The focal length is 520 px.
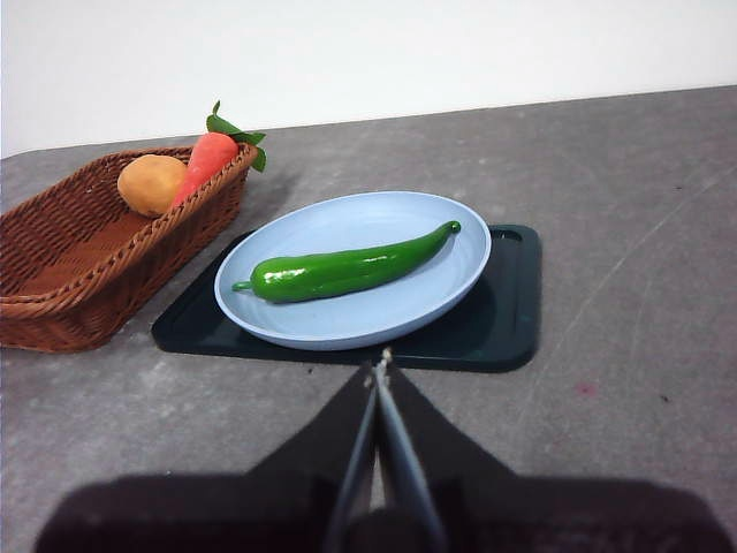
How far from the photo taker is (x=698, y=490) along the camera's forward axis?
0.219m

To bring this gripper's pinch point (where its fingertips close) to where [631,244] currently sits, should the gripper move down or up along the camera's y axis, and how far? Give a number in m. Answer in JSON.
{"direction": "up", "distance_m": 0.052}

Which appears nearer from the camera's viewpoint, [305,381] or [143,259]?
[305,381]

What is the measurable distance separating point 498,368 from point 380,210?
21.1 centimetres

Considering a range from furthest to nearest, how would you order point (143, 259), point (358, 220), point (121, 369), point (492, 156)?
point (492, 156)
point (358, 220)
point (143, 259)
point (121, 369)

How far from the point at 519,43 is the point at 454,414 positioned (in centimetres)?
56.0

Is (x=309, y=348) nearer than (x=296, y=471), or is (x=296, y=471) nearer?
(x=296, y=471)

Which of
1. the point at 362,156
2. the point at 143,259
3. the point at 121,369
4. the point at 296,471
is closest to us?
the point at 296,471

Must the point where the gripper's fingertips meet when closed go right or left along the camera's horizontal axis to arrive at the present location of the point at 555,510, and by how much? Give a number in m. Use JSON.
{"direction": "right", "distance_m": 0.017}

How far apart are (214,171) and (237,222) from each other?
0.060m

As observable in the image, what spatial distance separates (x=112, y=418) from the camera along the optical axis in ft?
1.032

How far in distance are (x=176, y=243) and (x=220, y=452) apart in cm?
21.0

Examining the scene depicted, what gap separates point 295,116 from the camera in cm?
79.4

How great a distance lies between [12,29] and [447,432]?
100.6cm

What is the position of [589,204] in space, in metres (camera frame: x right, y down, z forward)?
(0.180, -0.060, 0.444)

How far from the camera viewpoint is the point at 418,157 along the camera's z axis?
23.83 inches

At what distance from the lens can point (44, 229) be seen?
0.489 meters

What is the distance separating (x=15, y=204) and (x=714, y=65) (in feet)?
2.980

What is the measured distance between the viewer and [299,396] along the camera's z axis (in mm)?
306

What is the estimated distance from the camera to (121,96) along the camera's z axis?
2.746ft

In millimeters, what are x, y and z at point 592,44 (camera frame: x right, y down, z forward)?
(268, -288, 653)

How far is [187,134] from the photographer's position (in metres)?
0.852

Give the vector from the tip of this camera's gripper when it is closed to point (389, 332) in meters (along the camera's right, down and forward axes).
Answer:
(0.006, 0.004, 0.177)

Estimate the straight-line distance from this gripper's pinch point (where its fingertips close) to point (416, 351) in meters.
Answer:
0.192

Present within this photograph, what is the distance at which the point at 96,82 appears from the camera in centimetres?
83.2

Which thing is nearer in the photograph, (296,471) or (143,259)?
(296,471)

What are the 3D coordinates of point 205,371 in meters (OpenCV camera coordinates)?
(-0.112, 0.063, 0.339)
